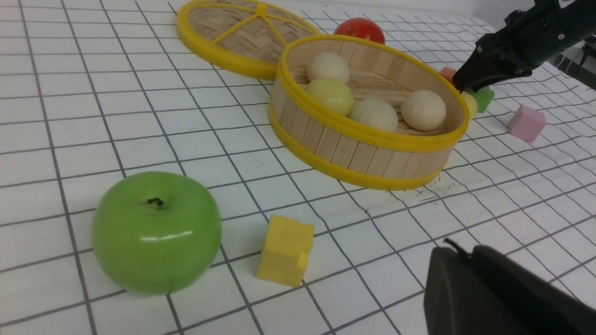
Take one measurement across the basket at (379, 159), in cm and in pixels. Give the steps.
Actual size ≈ 19.4 cm
Endpoints: (274, 83), (455, 143)
Size in the image = sqrt((455 - 274)^2 + (143 - 83)^2) = 191 px
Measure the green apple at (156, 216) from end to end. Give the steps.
Actual size ≈ 7.5 cm
Endpoints: (156, 171), (156, 294)
Size in the image = 294 - 171 = 123 px
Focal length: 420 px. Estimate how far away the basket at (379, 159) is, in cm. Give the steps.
Distance = focal length * actual size / size in the image = 420 * 19.4 / 191 = 42.7 cm
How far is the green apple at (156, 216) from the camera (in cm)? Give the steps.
Distance = focal length * actual size / size in the image = 420 * 7.5 / 123 = 25.6 cm
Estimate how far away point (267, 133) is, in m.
0.449
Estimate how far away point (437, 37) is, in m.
0.861
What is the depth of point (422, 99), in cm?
47.7
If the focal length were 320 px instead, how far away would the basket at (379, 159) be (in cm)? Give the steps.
Distance = focal length * actual size / size in the image = 320 * 19.4 / 191 = 32.5 cm
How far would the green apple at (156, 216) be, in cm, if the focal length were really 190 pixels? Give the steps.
Distance = focal length * actual size / size in the image = 190 * 7.5 / 123 = 11.6 cm
